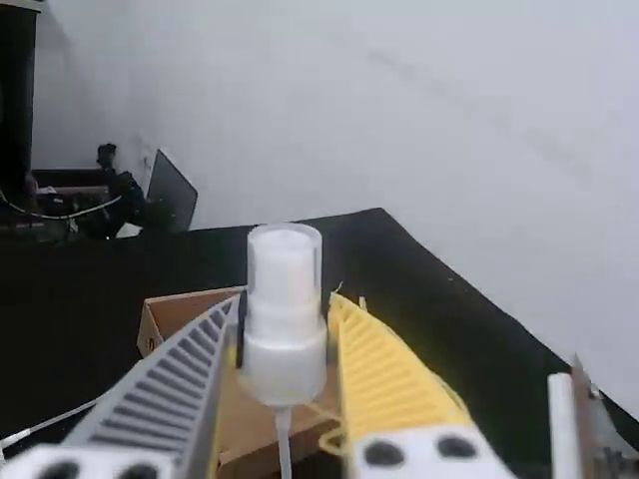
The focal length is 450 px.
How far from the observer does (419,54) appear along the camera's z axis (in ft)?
2.542

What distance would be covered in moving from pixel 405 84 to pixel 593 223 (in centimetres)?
38.0

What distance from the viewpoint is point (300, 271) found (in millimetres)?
119

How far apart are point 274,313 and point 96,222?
6.280 feet

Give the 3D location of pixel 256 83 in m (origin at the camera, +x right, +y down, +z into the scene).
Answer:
(-0.128, -0.374, 1.139)

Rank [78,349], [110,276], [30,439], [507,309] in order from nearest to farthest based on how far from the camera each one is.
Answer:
[30,439] → [78,349] → [110,276] → [507,309]

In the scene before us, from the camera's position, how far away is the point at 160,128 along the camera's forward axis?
5.241ft

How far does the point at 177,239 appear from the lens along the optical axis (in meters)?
0.567

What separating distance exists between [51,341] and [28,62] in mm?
1557

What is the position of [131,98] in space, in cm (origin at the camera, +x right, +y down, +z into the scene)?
(-66.9, -51.1, 173.5)

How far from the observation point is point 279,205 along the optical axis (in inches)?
43.44

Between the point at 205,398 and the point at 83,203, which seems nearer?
the point at 205,398

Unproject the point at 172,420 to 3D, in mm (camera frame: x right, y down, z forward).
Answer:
(-25, 35, 85)

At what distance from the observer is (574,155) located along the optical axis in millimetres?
605

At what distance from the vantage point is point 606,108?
0.573 m

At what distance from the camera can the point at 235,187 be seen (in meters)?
1.254

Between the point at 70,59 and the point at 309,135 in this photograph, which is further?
the point at 70,59

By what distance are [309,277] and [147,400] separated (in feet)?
0.164

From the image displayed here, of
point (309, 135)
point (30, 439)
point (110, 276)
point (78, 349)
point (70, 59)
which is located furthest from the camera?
point (70, 59)

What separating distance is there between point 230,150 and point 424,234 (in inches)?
26.26

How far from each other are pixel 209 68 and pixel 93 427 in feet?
4.407

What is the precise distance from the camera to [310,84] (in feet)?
3.243

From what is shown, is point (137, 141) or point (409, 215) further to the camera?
point (137, 141)
